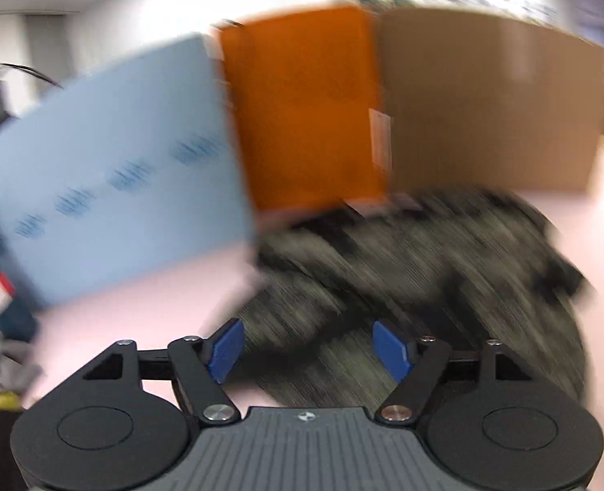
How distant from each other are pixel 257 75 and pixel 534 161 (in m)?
0.427

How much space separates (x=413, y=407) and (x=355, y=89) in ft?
1.238

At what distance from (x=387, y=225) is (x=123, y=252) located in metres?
0.318

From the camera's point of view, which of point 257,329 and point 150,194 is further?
point 150,194

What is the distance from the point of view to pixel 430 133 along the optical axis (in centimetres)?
37.8

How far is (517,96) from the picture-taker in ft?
1.015

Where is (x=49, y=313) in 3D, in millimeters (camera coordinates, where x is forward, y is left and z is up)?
(306, 352, -90)

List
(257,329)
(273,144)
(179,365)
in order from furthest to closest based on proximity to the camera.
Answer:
(273,144) → (257,329) → (179,365)

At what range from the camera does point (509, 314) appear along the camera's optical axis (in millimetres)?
195

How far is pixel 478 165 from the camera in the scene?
0.388m

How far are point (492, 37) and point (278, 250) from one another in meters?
0.393

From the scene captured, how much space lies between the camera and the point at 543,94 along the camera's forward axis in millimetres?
292

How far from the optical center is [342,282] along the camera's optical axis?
263 mm

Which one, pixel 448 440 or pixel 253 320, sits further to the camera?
pixel 253 320

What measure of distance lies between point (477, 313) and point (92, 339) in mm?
371

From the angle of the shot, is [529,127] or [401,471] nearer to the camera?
[401,471]

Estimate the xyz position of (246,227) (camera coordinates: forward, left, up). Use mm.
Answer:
(368, 67, 23)

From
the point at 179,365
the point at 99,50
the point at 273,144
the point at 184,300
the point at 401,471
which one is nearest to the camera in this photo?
the point at 401,471

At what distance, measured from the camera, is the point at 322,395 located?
178 millimetres

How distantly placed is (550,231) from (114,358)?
39.5 cm

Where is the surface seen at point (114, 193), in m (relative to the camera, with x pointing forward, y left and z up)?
(0.295, 0.212, 0.061)

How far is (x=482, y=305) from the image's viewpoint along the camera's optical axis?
0.209 metres

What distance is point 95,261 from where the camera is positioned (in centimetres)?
32.7
